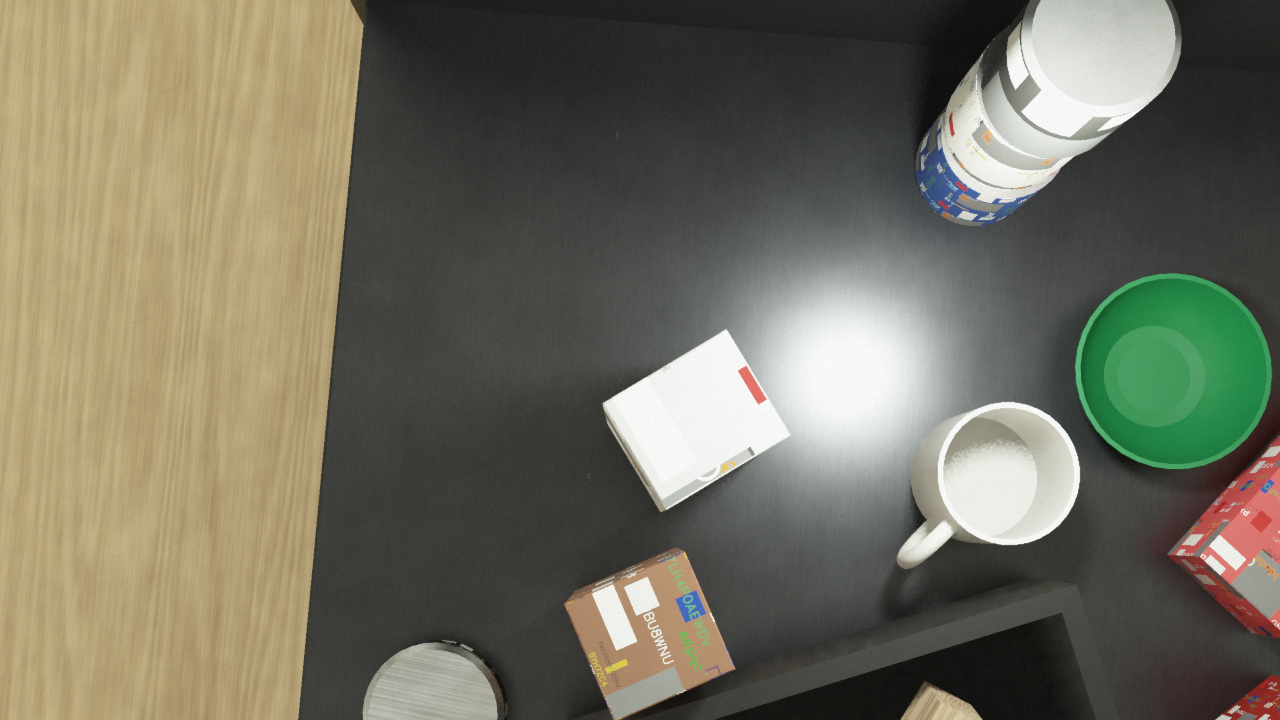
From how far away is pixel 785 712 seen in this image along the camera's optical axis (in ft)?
3.851

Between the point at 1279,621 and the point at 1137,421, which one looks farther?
the point at 1137,421

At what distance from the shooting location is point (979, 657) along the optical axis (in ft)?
3.862

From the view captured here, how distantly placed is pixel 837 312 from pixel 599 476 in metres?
0.181

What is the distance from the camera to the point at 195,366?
2.099m

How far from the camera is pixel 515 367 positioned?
1.194 metres

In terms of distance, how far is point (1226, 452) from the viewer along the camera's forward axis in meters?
1.144

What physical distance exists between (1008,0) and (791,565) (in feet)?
1.195

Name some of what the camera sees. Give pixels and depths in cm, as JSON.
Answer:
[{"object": "bowl", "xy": [1173, 371], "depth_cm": 119.2}]

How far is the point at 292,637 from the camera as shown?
2.074 meters

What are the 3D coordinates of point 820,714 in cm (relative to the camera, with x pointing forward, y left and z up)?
(117.4, -11.1, -21.8)

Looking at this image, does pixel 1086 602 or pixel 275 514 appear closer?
pixel 1086 602

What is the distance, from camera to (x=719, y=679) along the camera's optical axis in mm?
1142

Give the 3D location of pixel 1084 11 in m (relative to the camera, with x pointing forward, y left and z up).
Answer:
(0.878, -0.204, 0.160)

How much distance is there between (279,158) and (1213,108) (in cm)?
118.8

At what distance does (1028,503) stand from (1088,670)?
5.87 inches

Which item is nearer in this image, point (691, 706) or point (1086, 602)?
point (691, 706)

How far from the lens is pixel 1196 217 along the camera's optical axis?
3.951 ft
